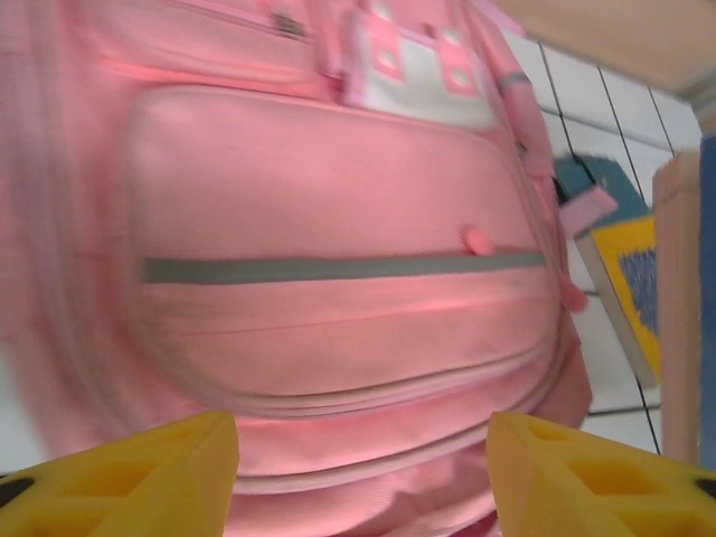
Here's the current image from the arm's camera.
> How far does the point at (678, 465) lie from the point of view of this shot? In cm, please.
6.8 cm
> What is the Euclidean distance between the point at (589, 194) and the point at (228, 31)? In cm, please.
33.4 cm
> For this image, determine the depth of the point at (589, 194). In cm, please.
40.0 cm
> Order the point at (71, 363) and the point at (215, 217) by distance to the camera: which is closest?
the point at (71, 363)
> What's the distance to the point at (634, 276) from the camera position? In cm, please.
39.9 cm
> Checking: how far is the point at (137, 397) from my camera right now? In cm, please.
14.7 cm
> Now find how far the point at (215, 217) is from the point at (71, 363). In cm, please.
7.2 cm
